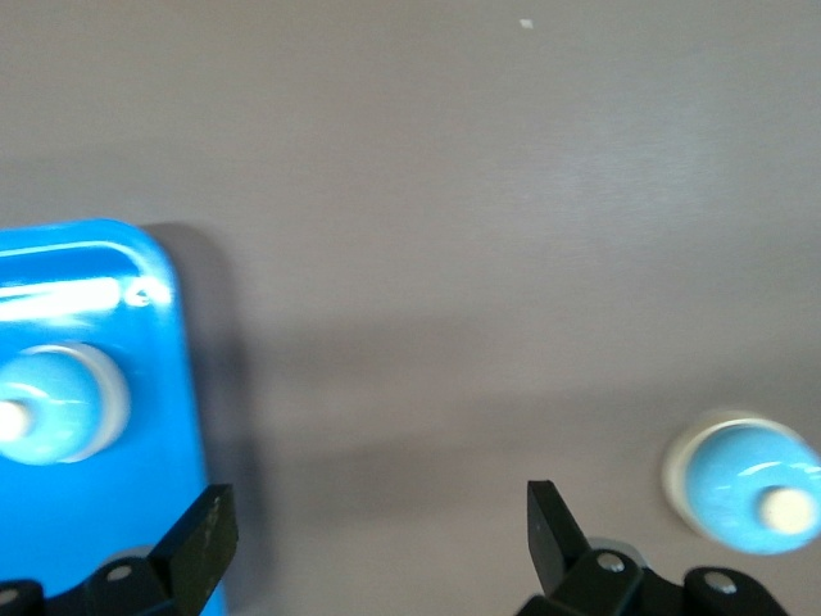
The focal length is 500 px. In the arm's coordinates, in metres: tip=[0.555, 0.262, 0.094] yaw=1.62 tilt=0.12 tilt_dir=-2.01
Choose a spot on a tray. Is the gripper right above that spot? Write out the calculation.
Tray: pixel (141, 385)
Going straight down, the gripper lands at: (411, 411)
Gap right in the image ≈ -0.149 m
Gap up in the image ≈ 0.012 m
Image right, in the arm's axes = (cos(yaw), sin(yaw)) = (cos(1.62), sin(1.62)) = (-0.049, 0.999)
Image up, in the arm's axes = (-sin(yaw), cos(yaw)) = (-0.999, -0.049)
Move = gap right × image right + gap up × image up = -0.149 × (-0.049, 0.999) + 0.012 × (-0.999, -0.049) = (-0.005, -0.149) m
New position = tip + move = (0.555, 0.262) + (-0.005, -0.149) = (0.550, 0.113) m
Distance to move = √((-0.005)² + (-0.149)²) = 0.149 m
Lined up (within 0.02 m)? 0.149 ≥ 0.02, so no
